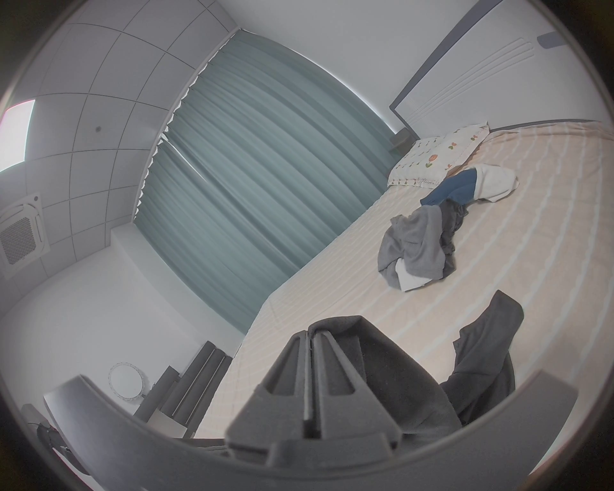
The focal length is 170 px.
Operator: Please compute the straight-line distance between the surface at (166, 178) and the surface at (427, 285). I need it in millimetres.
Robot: 2757 mm
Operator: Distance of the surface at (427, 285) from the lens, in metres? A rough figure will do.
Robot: 0.35 m
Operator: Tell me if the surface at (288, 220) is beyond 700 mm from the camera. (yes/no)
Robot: yes
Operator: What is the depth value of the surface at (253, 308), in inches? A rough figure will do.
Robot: 87 in
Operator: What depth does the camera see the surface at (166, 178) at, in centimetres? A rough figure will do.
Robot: 171 cm
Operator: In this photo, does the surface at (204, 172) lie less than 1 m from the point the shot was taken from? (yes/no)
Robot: no
